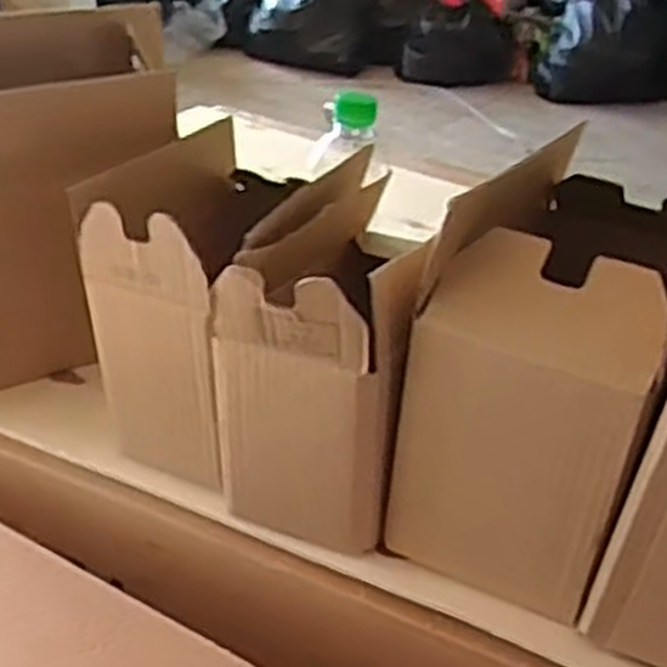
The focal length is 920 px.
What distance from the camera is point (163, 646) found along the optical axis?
0.489 m

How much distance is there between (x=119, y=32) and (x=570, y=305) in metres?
0.440

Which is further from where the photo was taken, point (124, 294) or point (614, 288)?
point (124, 294)

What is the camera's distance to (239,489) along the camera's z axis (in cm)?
57.7

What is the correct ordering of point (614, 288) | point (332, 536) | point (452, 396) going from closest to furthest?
point (614, 288)
point (452, 396)
point (332, 536)

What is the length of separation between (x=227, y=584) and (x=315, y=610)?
0.063m

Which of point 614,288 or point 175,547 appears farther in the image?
point 175,547

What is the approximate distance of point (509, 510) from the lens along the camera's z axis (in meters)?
0.515

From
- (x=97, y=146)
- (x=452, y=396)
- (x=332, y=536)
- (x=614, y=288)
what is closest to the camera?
(x=614, y=288)

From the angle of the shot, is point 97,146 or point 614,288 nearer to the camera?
point 614,288

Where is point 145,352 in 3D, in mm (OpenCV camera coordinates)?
(-119, 14, 593)

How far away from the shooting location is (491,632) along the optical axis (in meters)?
0.529

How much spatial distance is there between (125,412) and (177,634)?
180mm

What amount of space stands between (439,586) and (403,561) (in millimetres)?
28

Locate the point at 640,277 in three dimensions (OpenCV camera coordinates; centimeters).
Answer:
(15.3, -2.7, 46.1)

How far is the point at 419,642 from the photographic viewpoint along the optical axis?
540 millimetres

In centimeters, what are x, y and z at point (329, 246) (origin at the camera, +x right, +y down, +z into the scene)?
(-0.2, -5.7, 64.3)

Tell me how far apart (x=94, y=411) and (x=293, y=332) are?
0.248 meters

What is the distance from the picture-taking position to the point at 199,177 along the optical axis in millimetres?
705

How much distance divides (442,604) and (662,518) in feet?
0.486

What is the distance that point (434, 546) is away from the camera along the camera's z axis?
54.3 centimetres

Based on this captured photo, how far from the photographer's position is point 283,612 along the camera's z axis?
1.902 ft

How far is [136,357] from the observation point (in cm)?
59.9
